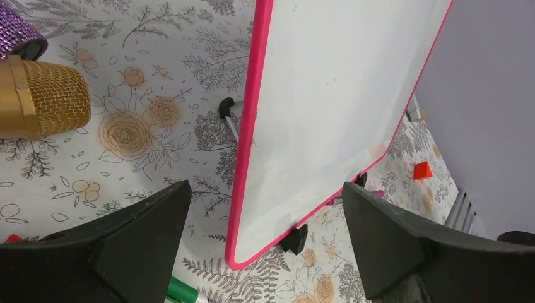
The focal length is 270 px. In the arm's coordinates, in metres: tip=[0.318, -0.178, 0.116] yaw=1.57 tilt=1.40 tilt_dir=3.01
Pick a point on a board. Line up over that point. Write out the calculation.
Board: pixel (340, 50)
Spot straight below the gripper: (240, 199)
Error right in the picture: about 0.034 m
Error up in the picture: about 0.096 m
Picture right, in the arm's axes = (cos(yaw), sin(yaw)) = (cos(1.57), sin(1.57)) = (0.001, 1.000)
Picture up, in the arm's axes = (-sin(yaw), cos(yaw)) = (-1.000, 0.001)
Move = error right * picture right + error up * picture up = 0.034 * (0.001, 1.000) + 0.096 * (-1.000, 0.001) = (-0.096, 0.034) m
New position = tip + move = (0.318, -0.178) + (-0.096, 0.034) = (0.222, -0.144) m
Length of the move = sqrt((-0.096)^2 + 0.034^2) = 0.102 m
Lined up already (within 0.02 m)? 0.102 >= 0.02, so no
